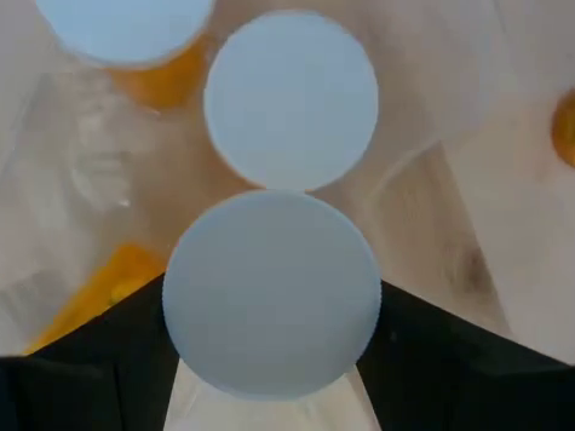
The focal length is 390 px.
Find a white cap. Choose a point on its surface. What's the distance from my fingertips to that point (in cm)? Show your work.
Where the fingertips would meet: pixel (267, 285), depth ≈ 11.0 cm
White cap: pixel (291, 96), depth ≈ 9.8 cm
Forward = object depth - fingertip depth = 9.8 - 11.0 = -1.2 cm
Right of the fingertips ≈ 0.5 cm
Down from the fingertips ≈ -4.9 cm
Straight-line distance = √(forward² + right² + down²) = √((-1.2)² + 0.5² + (-4.9)²) = 5.1 cm
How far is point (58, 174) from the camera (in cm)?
16.6
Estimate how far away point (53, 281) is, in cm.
17.0
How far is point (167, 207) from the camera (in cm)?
17.0
